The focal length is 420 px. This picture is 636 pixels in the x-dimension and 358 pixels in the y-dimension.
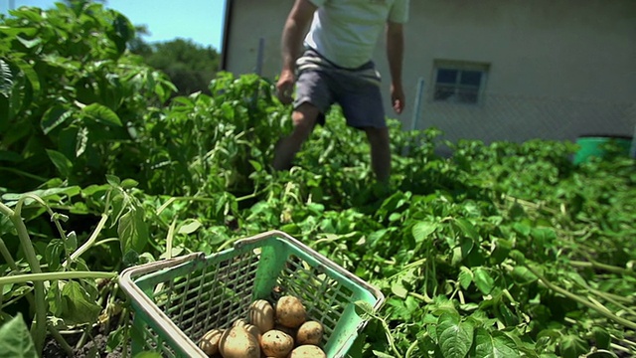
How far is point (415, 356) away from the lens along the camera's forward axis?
0.98 m

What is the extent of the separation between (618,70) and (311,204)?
8.70 m

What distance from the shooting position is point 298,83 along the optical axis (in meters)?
2.41

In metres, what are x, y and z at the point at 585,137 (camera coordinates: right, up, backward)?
(4.19, 0.65, -6.54)

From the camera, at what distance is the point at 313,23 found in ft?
8.27

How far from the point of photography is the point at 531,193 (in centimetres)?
315

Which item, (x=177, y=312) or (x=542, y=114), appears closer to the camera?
(x=177, y=312)

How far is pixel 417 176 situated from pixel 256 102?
3.31 ft

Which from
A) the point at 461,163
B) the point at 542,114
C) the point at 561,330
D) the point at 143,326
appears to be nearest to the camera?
the point at 143,326

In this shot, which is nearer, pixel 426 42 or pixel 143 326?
pixel 143 326

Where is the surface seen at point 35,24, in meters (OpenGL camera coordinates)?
(-1.10, 0.60, -1.62)

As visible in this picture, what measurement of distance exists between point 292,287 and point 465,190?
4.68 ft

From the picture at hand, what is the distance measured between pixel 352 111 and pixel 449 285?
141cm

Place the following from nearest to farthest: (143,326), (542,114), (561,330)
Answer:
(143,326) < (561,330) < (542,114)

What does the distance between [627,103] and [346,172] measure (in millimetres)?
7728

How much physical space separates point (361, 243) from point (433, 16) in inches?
309

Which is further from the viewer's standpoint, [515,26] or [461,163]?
[515,26]

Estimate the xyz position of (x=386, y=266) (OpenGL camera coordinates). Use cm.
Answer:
(23, -29, -139)

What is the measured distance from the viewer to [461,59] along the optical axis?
26.8 feet

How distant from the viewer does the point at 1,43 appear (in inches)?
53.3

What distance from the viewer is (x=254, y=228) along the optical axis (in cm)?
143

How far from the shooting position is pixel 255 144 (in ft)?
7.84

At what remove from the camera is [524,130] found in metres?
7.98
